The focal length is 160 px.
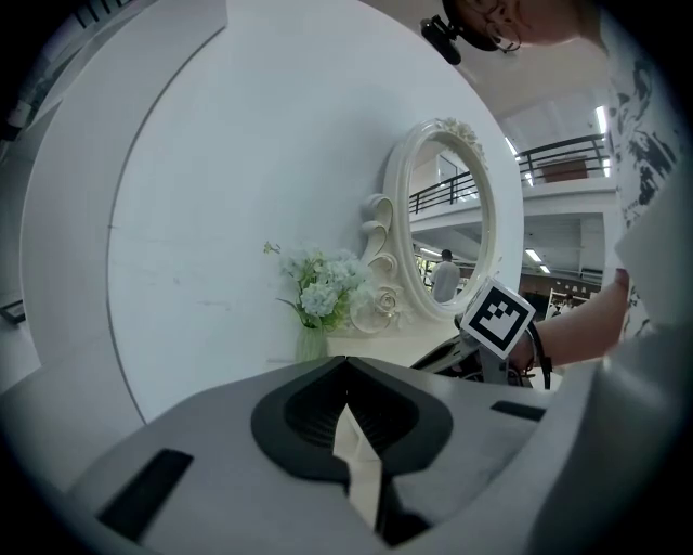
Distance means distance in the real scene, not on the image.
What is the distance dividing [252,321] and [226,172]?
33.5 centimetres

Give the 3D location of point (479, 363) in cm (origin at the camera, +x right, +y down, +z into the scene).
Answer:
(15.9, 10.2, 15.1)

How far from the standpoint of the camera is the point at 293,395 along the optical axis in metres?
0.061

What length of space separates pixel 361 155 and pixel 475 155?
0.471 meters

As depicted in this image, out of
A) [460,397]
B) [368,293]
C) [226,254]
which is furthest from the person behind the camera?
[226,254]

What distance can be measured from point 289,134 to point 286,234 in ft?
0.800

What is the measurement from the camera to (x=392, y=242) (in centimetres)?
35.6

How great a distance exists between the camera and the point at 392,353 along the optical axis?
12.85 inches

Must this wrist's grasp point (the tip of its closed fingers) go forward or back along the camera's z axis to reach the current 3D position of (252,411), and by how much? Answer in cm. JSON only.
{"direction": "back", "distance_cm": 6.2}

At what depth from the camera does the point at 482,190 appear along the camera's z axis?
49.8 cm

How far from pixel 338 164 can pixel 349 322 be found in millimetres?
371

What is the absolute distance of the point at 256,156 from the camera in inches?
11.25

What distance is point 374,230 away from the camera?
0.341 metres

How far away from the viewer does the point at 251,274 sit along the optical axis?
32.2 centimetres

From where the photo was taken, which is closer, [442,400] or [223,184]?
[442,400]

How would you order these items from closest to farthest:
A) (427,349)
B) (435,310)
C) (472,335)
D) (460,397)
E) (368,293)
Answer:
(460,397)
(472,335)
(368,293)
(427,349)
(435,310)

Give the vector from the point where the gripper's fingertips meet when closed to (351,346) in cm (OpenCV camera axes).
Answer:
(0.3, 8.9, 22.1)

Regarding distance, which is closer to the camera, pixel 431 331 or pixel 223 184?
pixel 223 184

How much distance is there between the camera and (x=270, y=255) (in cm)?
33.1

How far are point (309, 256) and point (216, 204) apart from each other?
10.36 inches

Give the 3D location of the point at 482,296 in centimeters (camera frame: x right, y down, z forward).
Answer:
(15.0, 1.9, 14.9)

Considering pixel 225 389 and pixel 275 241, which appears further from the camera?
pixel 275 241

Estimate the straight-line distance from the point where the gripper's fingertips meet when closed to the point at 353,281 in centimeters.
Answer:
13.5

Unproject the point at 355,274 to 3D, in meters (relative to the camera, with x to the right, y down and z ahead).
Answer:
(0.014, -0.006, 0.242)

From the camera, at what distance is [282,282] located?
34.2 cm

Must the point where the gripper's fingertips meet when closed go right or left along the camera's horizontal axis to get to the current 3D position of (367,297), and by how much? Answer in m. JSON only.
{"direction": "right", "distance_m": 0.025}

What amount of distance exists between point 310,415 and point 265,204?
1.208 ft
